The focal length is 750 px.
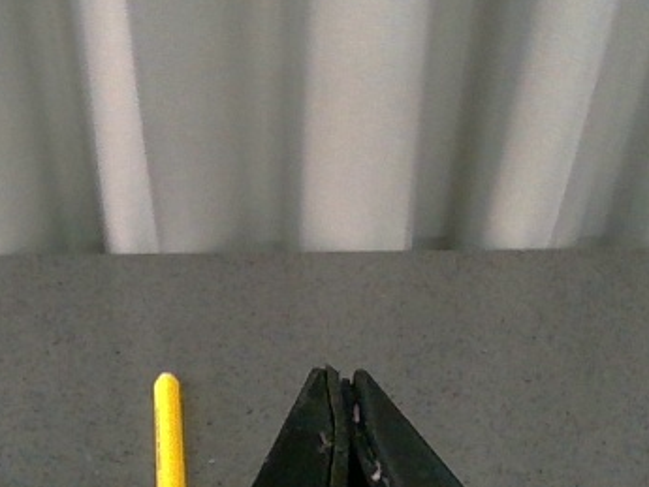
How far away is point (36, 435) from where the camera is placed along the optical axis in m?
0.435

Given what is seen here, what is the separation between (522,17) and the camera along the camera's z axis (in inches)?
21.29

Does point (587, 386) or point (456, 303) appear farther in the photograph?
point (456, 303)

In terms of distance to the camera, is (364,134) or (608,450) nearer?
(608,450)

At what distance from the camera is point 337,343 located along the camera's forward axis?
519 mm

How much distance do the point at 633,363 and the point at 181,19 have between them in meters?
0.385

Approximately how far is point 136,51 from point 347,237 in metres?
0.232

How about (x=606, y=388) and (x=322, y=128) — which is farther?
(x=322, y=128)

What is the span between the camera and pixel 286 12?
21.14 inches

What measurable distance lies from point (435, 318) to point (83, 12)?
329mm

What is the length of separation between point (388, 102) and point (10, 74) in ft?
0.922

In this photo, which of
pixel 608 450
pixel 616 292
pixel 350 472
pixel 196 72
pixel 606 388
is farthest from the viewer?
pixel 616 292

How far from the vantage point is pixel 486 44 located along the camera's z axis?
56.8cm

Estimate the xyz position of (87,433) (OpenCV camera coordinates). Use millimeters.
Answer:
(-141, 113, 439)

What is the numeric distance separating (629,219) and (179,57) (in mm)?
407

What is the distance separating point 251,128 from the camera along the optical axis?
58.8 cm

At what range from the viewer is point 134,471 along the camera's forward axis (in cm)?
41.6

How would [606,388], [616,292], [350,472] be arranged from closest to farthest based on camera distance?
[350,472] < [606,388] < [616,292]

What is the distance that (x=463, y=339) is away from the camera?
531 millimetres

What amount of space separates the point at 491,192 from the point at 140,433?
34.1 centimetres

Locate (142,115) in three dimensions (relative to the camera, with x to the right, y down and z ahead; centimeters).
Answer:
(-13.2, -9.3, 53.2)

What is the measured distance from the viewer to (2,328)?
515 mm

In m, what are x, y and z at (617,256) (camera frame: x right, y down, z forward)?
(0.238, 0.010, 0.632)
